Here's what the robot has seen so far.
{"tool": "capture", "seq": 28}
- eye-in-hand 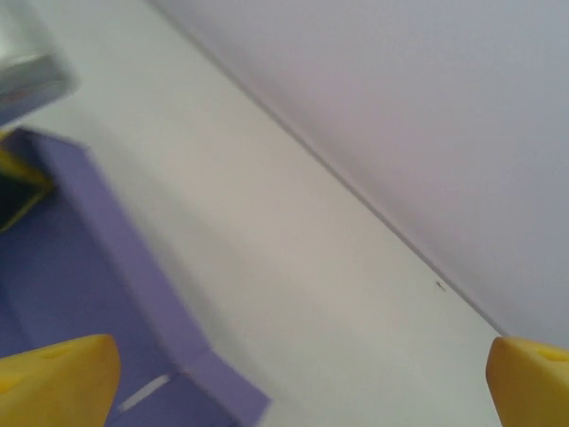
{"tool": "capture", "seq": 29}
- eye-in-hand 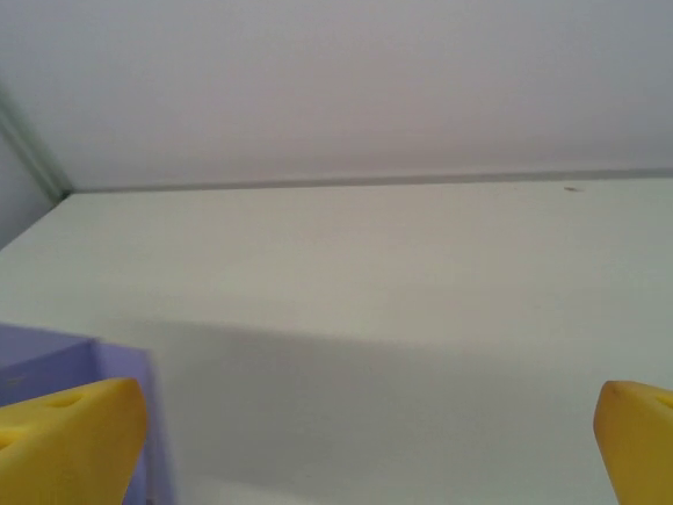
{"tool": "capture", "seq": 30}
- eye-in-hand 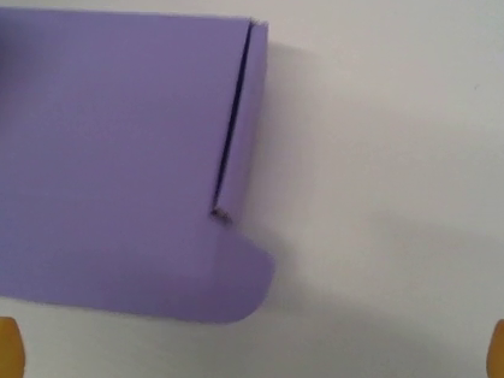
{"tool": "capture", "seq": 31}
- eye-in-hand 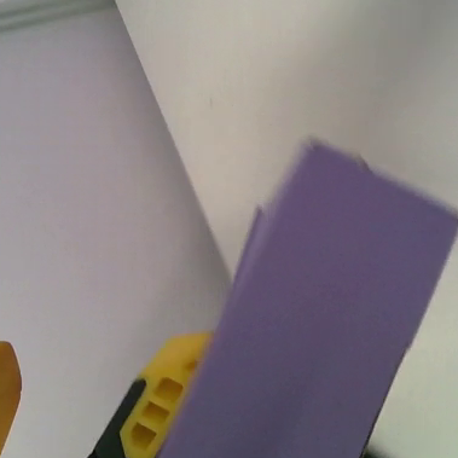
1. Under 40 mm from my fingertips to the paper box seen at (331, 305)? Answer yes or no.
yes
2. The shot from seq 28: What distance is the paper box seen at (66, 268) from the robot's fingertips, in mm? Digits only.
193
